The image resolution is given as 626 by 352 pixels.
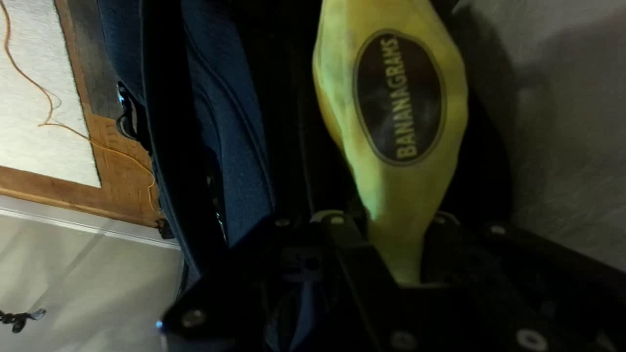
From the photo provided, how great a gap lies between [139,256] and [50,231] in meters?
0.532

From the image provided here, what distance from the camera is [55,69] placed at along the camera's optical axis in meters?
1.385

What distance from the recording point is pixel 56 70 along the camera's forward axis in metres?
1.389

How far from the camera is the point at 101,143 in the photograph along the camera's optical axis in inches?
69.11

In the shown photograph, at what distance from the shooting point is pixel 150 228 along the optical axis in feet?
7.943

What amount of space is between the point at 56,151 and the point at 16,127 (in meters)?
0.199

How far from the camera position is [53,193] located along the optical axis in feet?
7.083

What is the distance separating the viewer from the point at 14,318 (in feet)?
6.530

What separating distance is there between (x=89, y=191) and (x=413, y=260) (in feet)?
7.940

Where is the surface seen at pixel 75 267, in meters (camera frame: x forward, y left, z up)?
(2.189, 1.458, -0.553)

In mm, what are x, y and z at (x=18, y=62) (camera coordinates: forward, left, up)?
(1367, 1126, 435)

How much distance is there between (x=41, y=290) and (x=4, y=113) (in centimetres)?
107.7

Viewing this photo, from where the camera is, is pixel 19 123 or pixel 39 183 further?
pixel 39 183

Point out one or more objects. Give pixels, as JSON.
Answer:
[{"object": "banana purse", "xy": [398, 132]}]

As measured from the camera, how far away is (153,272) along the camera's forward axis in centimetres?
233.4

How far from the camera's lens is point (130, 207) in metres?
2.266

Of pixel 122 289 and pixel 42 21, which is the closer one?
pixel 42 21

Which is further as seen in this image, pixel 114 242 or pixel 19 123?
pixel 114 242
